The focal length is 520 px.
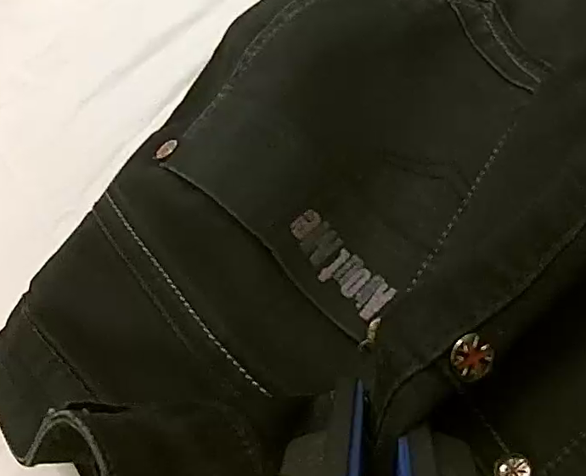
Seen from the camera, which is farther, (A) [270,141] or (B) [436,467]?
(A) [270,141]

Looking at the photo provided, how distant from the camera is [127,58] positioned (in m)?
0.310

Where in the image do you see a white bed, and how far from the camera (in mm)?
(37, 12), 430 mm

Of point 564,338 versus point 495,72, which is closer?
point 564,338

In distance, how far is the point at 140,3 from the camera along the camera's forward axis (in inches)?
13.60

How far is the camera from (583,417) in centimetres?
12.0

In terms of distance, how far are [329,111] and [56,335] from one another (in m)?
0.125

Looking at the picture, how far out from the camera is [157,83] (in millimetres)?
283

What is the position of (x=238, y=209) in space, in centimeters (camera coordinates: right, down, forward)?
(-1.8, -1.0, 17.3)

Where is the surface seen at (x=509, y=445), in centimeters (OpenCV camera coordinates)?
(5.5, 5.5, 12.1)

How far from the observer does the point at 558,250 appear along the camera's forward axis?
0.124 m

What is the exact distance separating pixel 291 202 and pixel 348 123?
37 mm

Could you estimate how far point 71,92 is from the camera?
0.316 meters

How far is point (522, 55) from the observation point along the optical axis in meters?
0.177

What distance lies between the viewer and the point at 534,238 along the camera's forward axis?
125 millimetres

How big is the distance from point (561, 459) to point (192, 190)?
145 millimetres

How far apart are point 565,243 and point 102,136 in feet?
0.797

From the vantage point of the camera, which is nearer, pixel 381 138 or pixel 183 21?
pixel 381 138
